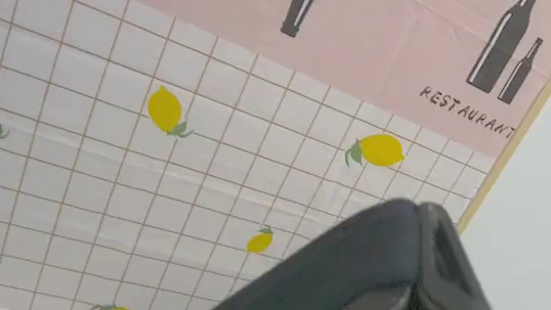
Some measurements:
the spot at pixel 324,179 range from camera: 29 inches
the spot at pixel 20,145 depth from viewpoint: 27 inches
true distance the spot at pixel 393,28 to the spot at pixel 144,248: 18 inches
